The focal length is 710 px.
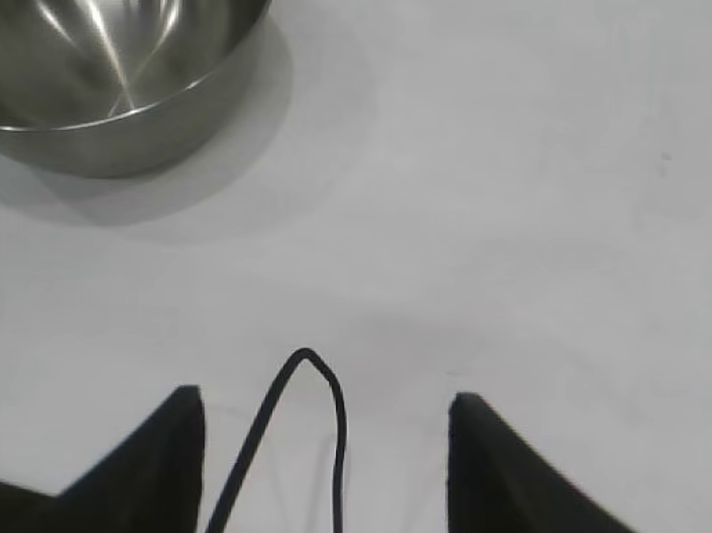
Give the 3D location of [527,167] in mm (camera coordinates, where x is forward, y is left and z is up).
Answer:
(387, -93, 54)

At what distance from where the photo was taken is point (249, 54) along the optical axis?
34.5 cm

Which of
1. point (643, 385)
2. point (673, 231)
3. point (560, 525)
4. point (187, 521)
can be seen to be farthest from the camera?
point (673, 231)

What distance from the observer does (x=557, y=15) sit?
449mm

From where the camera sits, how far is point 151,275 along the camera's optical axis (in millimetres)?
352

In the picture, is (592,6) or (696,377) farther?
(592,6)

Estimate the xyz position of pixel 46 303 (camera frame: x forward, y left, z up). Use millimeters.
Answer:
(344, 151, -18)

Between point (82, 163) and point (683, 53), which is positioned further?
point (683, 53)

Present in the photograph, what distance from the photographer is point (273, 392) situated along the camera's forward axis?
12.61 inches

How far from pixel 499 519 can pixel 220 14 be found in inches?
14.85

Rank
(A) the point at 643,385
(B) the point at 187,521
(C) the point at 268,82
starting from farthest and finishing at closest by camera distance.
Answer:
(C) the point at 268,82 > (A) the point at 643,385 > (B) the point at 187,521

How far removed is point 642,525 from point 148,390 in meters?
0.22

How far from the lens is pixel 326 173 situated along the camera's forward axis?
1.264 feet

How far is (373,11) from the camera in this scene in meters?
0.45

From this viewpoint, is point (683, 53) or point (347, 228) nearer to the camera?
point (347, 228)

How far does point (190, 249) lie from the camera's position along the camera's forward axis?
0.36 m

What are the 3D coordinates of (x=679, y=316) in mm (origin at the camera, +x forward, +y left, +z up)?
(342, -152, -24)

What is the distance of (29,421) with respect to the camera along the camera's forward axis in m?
0.31

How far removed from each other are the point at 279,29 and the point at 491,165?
16.3cm

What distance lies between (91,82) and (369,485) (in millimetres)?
277

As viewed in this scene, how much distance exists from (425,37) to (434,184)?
0.370ft

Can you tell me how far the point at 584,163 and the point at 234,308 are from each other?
0.20 metres

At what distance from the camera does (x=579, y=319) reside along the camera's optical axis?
34.1 cm
